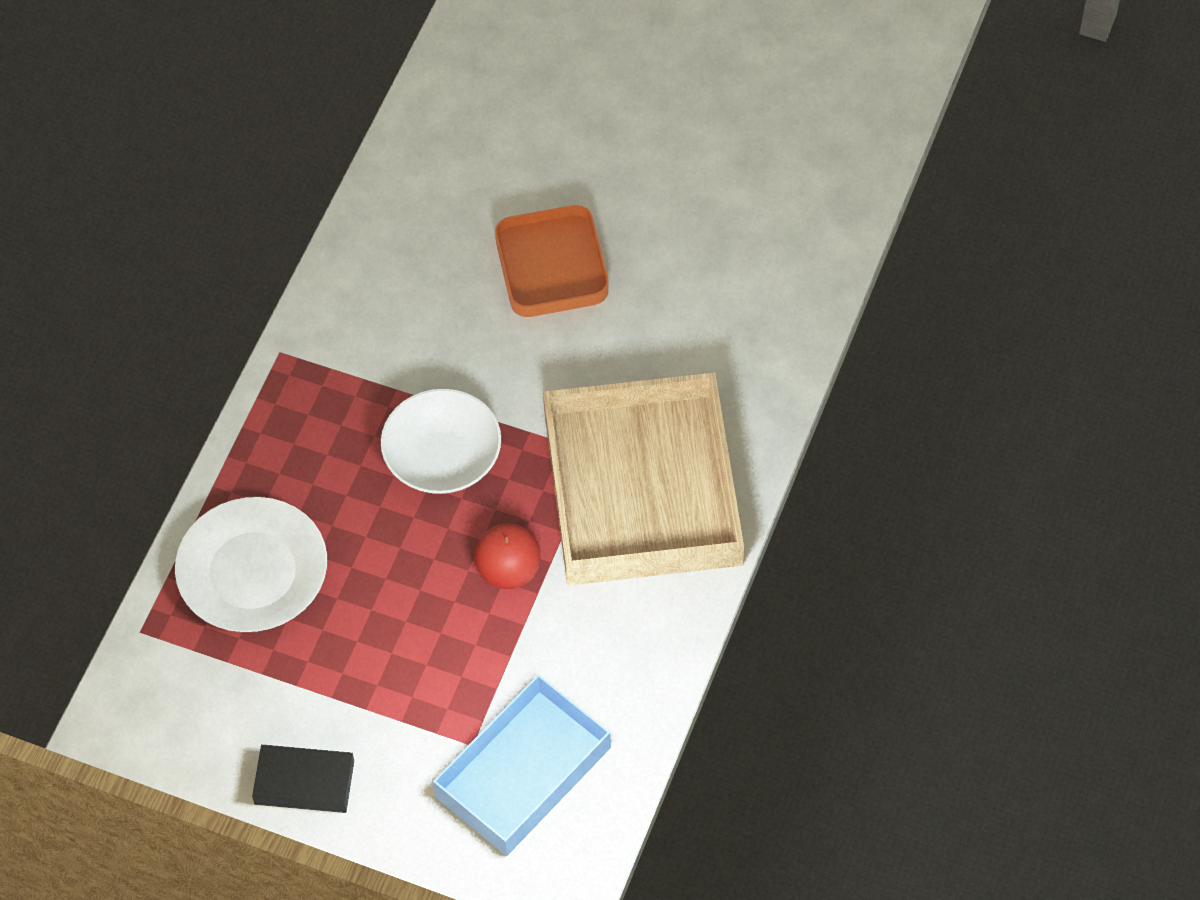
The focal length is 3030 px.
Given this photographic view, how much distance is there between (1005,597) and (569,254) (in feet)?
3.508

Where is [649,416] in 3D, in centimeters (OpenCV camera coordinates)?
(6.1, -4.1, 373.6)

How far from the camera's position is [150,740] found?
353.0 cm

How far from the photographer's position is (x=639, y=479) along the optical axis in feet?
12.112

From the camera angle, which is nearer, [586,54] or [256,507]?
[256,507]

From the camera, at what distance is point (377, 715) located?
354.3 cm

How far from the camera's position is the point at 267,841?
9.569ft

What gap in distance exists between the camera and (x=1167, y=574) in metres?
4.578

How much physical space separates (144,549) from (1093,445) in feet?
4.824

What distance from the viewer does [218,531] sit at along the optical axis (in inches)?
143.88

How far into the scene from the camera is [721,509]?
12.039 feet

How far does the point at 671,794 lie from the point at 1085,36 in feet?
5.071

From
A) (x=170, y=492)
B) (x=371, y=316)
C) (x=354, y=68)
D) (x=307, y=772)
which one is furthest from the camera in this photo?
(x=354, y=68)

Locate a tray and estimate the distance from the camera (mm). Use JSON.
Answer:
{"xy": [642, 479], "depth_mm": 3692}

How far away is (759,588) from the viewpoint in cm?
457.5

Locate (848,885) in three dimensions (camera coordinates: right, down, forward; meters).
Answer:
(0.356, 0.624, 4.336)

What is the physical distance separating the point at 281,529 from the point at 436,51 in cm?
74.3

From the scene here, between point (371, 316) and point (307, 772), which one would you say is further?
point (371, 316)
